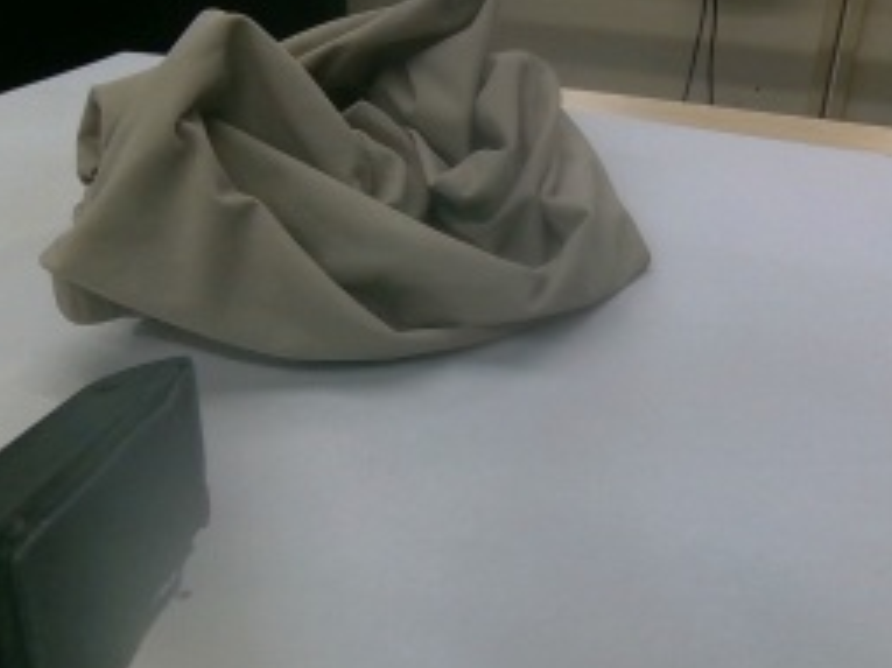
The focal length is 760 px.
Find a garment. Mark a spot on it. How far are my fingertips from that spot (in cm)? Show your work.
Where the fingertips would meet: pixel (545, 379), depth ≈ 11.2 cm
Garment: pixel (341, 176), depth ≈ 26.5 cm
Ahead = object depth - fingertip depth = 26.5 - 11.2 = 15.3 cm
Right of the fingertips ≈ -5.9 cm
Down from the fingertips ≈ -6.2 cm
Total distance = sqrt(ahead^2 + right^2 + down^2) = sqrt(15.3^2 + (-5.9)^2 + (-6.2)^2) = 17.5 cm
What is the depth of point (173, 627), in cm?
18.0
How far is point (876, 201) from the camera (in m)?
0.34
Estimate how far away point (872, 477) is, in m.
0.21
